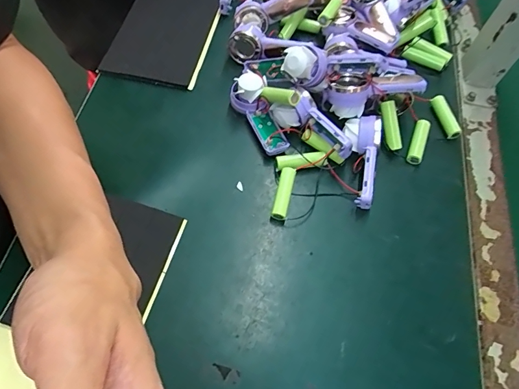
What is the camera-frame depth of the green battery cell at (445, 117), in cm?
42.6
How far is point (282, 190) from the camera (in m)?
0.37
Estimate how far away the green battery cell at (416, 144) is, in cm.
41.1
